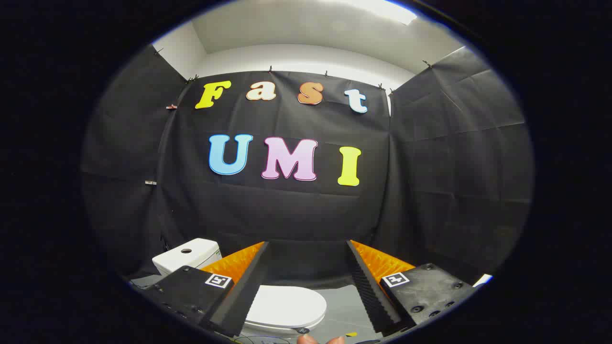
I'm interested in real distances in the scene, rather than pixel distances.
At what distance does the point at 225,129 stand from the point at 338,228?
1.14 m

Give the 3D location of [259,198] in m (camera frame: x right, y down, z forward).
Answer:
(-0.326, 0.144, 0.960)

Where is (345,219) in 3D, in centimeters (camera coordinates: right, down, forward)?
(24.8, 32.5, 104.0)

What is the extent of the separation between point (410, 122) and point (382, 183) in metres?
0.61

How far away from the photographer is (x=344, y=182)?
105.9 centimetres

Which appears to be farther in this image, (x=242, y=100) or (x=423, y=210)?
(x=242, y=100)

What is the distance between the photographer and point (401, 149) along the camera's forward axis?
1.05m

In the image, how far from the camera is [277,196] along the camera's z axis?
97.9 centimetres

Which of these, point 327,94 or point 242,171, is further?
point 327,94

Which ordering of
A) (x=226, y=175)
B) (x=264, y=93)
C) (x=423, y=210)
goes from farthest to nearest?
1. (x=264, y=93)
2. (x=226, y=175)
3. (x=423, y=210)

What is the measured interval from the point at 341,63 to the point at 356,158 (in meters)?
1.23

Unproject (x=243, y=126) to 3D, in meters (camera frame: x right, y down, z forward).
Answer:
(-0.478, -0.424, 0.995)

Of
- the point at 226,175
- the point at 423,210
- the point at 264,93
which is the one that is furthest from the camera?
the point at 264,93

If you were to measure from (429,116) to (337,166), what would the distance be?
2.694ft

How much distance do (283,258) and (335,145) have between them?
3.254 ft

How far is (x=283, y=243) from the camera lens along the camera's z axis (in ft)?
3.14

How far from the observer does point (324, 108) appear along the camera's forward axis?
1.10 m

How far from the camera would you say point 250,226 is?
936 mm

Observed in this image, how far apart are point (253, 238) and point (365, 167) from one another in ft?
3.18

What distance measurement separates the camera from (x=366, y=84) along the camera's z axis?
1193 millimetres

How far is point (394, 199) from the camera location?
101.6cm

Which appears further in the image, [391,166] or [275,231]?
[391,166]

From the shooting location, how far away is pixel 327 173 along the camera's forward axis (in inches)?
41.25
